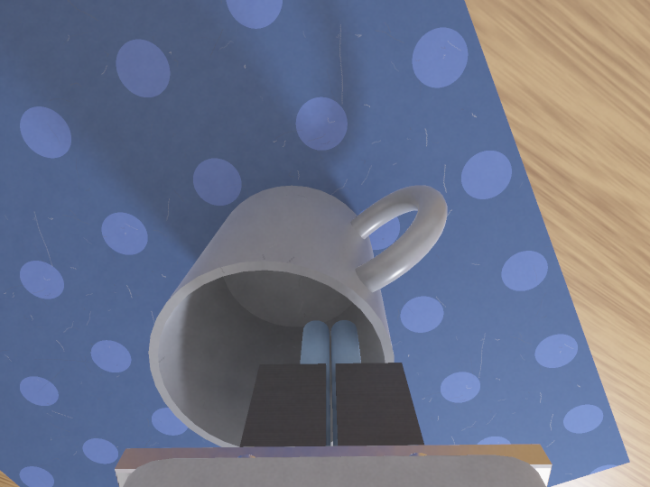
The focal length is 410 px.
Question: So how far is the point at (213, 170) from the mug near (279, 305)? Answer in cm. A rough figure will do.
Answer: 8 cm.

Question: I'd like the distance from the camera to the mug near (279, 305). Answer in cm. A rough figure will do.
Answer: 22 cm.

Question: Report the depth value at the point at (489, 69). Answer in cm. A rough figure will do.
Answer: 17 cm.

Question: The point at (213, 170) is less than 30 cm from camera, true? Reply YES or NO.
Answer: YES.

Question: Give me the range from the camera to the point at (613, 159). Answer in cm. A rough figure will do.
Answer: 19 cm.

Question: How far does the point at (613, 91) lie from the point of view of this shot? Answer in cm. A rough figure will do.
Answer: 18 cm.

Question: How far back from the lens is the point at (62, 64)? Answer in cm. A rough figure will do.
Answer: 18 cm.

